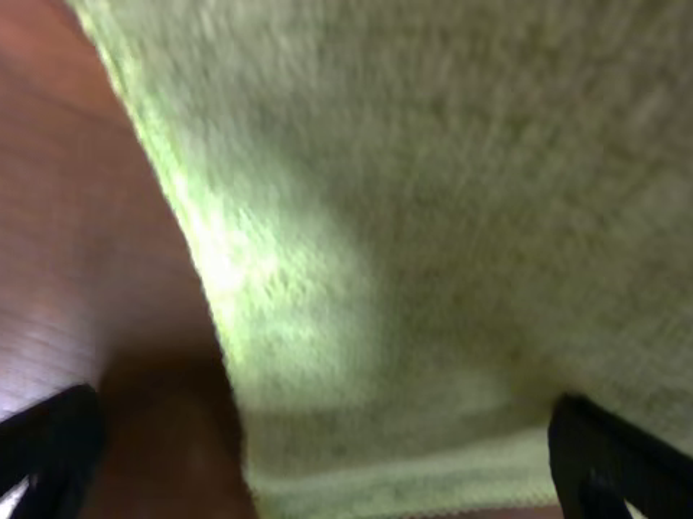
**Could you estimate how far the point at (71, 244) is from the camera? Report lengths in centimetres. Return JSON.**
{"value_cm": 9.9}

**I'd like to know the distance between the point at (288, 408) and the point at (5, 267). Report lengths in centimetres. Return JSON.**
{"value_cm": 6.8}

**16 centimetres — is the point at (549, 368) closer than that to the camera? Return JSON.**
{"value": true}

